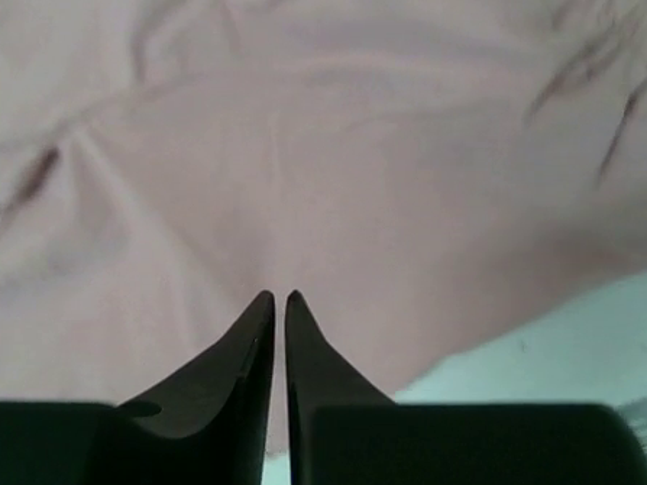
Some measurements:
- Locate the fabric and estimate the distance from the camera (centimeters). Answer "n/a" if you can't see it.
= (346,142), 28.4 centimetres
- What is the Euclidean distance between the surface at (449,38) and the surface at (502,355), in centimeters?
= 16.1
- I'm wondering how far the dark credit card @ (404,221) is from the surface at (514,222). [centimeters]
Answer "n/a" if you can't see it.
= n/a
